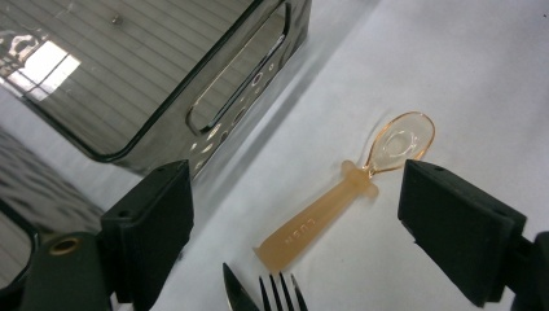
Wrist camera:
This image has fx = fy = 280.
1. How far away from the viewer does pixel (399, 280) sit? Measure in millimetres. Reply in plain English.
Seen from the camera, pixel (399, 280) lies at a depth of 158mm.
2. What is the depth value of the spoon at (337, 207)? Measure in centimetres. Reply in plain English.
Relative to the camera, the spoon at (337, 207) sits at a depth of 16.7cm.
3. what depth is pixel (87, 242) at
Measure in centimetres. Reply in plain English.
Pixel (87, 242) is at a depth of 6.2cm.
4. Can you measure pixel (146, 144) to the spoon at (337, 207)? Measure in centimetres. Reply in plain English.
The segment joining pixel (146, 144) and the spoon at (337, 207) has a length of 11.0cm.
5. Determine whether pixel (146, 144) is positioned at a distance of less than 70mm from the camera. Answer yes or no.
No
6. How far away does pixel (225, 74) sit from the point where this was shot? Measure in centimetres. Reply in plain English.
From where the picture was taken, pixel (225, 74) is about 13.6cm away.
